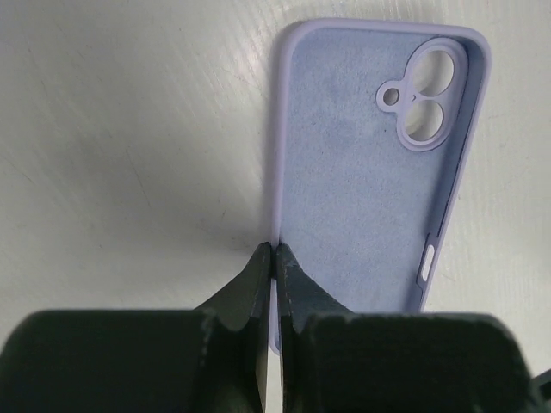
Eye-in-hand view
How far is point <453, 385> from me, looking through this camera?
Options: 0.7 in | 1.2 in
1.2 in
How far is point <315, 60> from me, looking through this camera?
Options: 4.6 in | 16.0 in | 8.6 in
4.6 in
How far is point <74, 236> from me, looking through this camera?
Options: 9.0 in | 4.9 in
4.9 in
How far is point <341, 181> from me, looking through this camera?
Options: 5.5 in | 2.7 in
5.5 in
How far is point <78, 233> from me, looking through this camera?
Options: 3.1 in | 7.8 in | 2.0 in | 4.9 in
4.9 in
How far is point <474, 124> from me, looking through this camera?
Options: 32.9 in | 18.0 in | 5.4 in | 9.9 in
5.4 in
